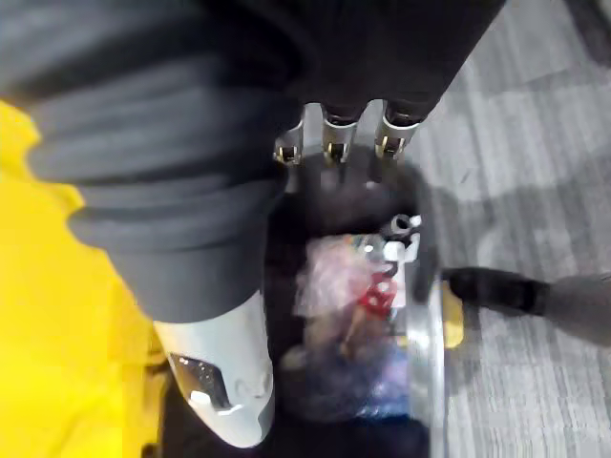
> Find the depth of point (308, 88).
A: 4 cm B: 7 cm C: 11 cm
B
> Find the depth of point (589, 352).
A: 66 cm B: 43 cm
B
> Find the depth of point (368, 40).
A: 3 cm B: 6 cm
B
> Find the depth of point (548, 198).
A: 48 cm B: 153 cm C: 86 cm D: 271 cm
A
> Find the depth of point (520, 329).
A: 28 cm B: 47 cm
B
> Find the depth of point (538, 254).
A: 24 cm B: 95 cm C: 48 cm D: 12 cm
C
> Distance from point (308, 88) to point (589, 352)?
A: 61 cm B: 134 cm
A
> What's the range from the camera to point (574, 366)?
A: 44 cm B: 169 cm C: 86 cm
A
